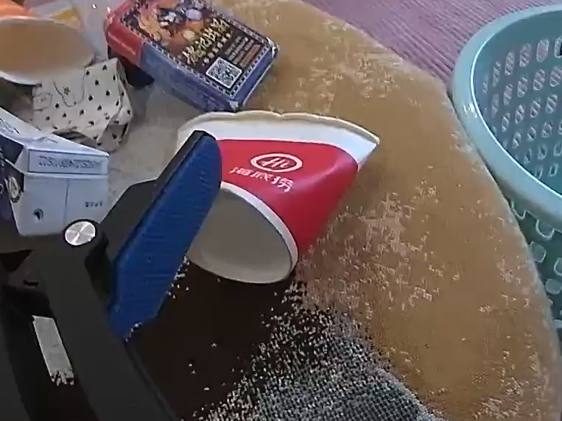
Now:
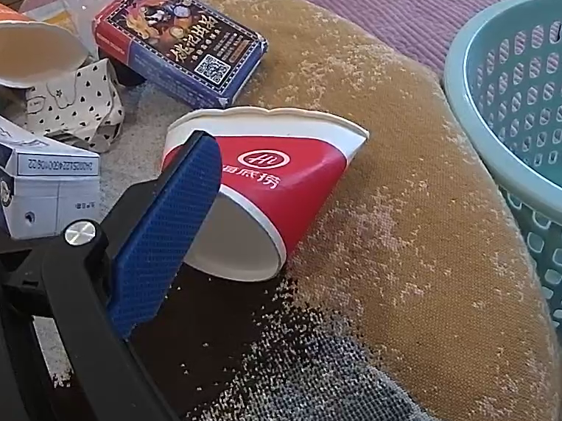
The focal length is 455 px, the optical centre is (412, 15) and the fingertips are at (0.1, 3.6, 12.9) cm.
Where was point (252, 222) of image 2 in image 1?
[266, 224]
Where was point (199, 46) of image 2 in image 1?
[210, 49]
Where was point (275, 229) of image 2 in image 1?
[288, 231]
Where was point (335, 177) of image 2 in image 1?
[346, 182]
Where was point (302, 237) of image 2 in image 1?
[312, 240]
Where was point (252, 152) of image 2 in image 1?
[264, 155]
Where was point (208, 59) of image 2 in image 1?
[219, 62]
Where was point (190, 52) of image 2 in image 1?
[201, 55]
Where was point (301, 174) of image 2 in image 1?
[313, 178]
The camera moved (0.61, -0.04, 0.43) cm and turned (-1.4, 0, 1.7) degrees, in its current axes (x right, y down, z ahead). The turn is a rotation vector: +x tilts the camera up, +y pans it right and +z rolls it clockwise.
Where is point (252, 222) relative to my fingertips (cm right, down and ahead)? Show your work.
Match in image 1: (266, 224)
Lens distortion: too large to triangulate
Estimated depth: about 13.8 cm
Right of the camera: about -5.5 cm
Down from the camera: about 7.2 cm
From the fingertips = (right, down, depth) - fingertips = (-5.5, 7.2, 13.8) - (0.1, 3.6, 12.9) = (-5.6, 3.6, 0.9) cm
Would closing now pinch that exact spot? no
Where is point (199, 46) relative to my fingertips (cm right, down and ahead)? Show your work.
Match in image 1: (210, 49)
Lens distortion: too large to triangulate
Estimated depth: about 23.3 cm
Right of the camera: about -11.8 cm
Down from the camera: about 1.8 cm
From the fingertips = (right, down, depth) - fingertips = (-11.8, 1.8, 23.3) - (0.1, 3.6, 12.9) = (-11.9, -1.8, 10.4) cm
Would closing now pinch that exact spot? no
